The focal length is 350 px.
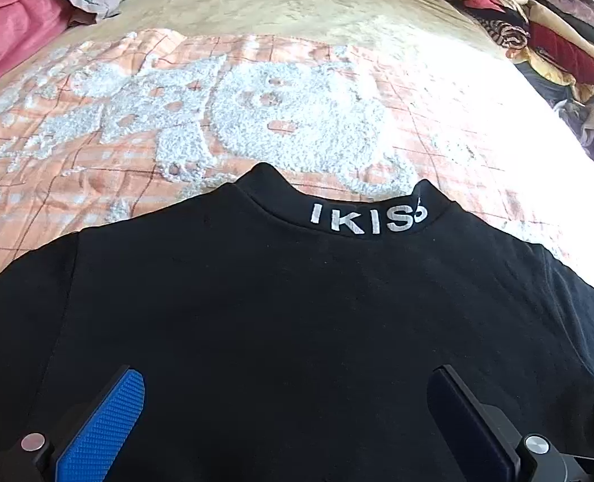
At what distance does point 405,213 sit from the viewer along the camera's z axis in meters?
0.239

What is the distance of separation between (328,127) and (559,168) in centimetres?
37.8

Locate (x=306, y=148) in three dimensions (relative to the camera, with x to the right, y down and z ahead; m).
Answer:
(0.009, -0.081, 0.300)

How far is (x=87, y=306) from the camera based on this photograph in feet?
0.538

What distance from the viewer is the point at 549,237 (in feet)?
0.982

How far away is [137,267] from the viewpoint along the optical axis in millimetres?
183

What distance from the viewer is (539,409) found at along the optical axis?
7.00 inches

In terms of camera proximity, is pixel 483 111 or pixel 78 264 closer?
pixel 78 264

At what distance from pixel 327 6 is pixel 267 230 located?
692 mm

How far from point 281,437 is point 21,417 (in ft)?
0.451

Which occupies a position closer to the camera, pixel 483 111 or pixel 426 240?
pixel 426 240

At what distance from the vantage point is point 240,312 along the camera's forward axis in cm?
18.2

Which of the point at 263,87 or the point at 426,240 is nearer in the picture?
the point at 426,240

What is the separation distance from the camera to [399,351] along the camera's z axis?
0.613 ft

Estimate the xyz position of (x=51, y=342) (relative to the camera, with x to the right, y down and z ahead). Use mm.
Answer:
(-132, 51, 148)

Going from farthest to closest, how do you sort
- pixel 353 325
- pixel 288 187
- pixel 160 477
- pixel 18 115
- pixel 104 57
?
pixel 104 57, pixel 18 115, pixel 288 187, pixel 353 325, pixel 160 477

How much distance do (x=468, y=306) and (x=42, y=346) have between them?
264 millimetres

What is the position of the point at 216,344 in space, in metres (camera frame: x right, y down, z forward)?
(-0.041, 0.053, 0.170)

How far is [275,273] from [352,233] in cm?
6.2

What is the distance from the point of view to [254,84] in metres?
0.355

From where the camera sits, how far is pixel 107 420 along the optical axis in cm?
7.7

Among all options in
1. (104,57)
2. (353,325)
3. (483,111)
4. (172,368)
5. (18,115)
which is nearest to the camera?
(172,368)

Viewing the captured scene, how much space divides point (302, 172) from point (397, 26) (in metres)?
0.620
